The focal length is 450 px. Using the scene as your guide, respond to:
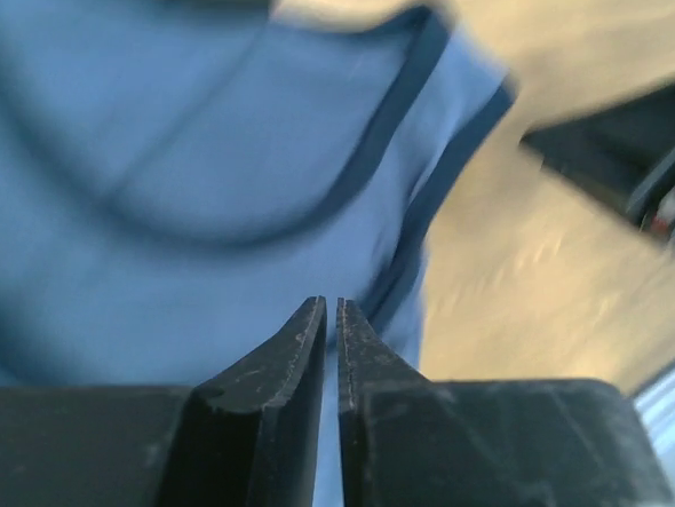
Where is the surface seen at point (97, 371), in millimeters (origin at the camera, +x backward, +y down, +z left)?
(-211, 55, 113)

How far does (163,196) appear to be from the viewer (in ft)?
0.698

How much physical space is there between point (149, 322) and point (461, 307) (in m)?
0.204

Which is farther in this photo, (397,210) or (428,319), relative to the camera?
(428,319)

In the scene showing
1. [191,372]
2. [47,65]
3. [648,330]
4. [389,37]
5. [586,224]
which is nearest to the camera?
[47,65]

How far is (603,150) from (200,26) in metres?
0.205

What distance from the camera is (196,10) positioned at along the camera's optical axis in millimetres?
207

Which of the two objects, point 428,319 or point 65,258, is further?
point 428,319

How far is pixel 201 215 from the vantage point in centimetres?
22.2

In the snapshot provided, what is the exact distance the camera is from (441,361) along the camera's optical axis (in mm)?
314

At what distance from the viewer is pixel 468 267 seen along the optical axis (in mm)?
312

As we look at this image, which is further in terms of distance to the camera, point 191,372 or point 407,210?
point 407,210

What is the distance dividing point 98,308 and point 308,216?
112 mm

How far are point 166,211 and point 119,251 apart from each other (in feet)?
0.091

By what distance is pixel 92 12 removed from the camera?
189mm

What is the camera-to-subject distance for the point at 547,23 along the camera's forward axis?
12.32 inches

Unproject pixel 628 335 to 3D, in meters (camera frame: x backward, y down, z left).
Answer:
(-0.429, 0.081, -0.287)

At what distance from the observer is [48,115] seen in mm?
187

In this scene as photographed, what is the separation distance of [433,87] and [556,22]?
12.5 cm

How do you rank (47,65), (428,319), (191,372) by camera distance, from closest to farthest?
(47,65)
(191,372)
(428,319)

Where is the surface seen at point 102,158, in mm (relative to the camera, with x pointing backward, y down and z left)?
(-199, -42, 103)

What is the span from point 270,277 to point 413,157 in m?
0.115

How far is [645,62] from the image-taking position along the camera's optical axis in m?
0.375
